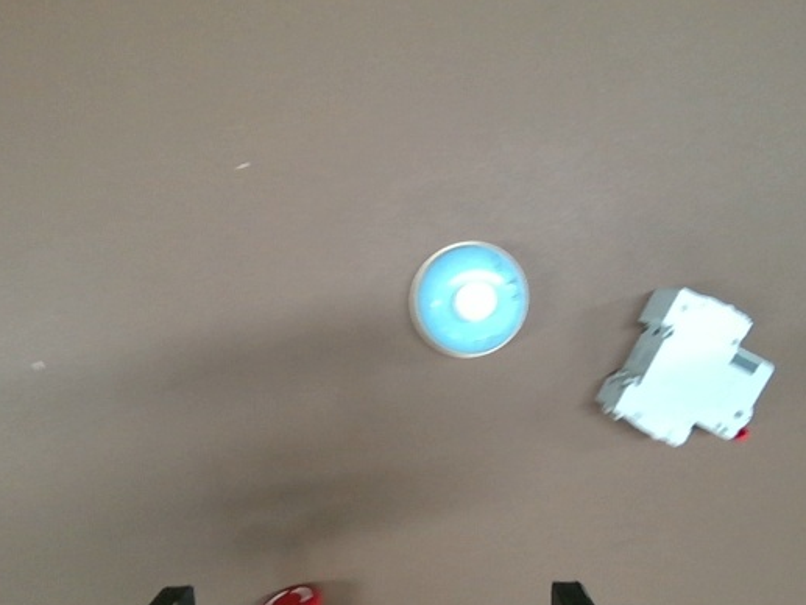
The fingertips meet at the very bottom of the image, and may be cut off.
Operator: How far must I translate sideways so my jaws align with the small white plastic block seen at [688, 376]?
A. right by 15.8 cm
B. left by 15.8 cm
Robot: A
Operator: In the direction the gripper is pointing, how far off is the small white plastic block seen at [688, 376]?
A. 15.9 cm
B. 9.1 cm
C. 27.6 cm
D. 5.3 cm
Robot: A
